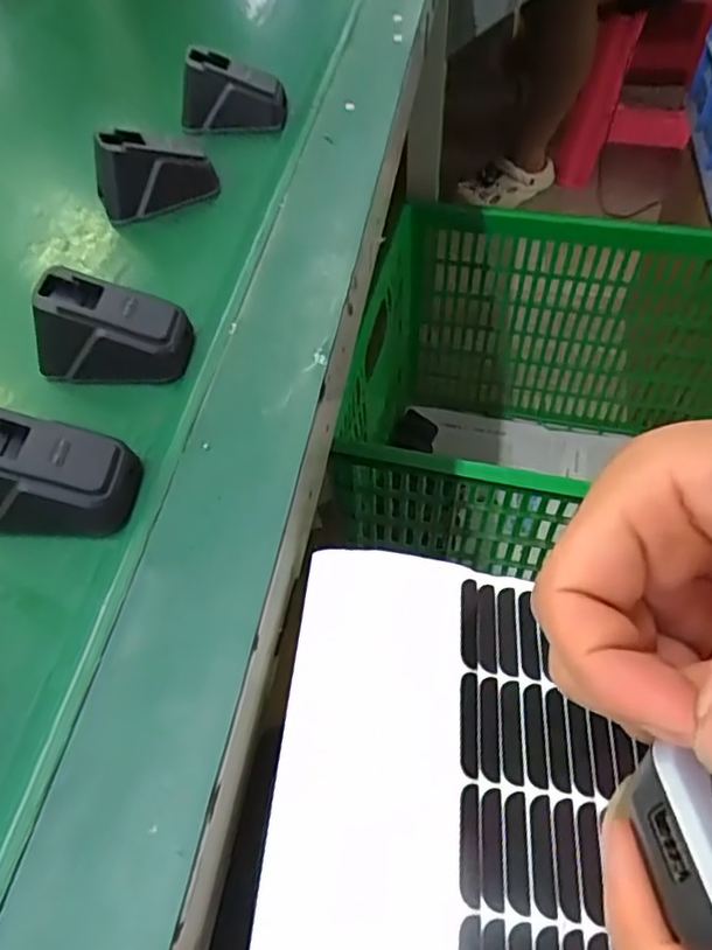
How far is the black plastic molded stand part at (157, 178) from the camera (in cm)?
39.4
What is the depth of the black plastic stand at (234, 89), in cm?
44.5
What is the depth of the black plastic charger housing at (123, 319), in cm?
31.3
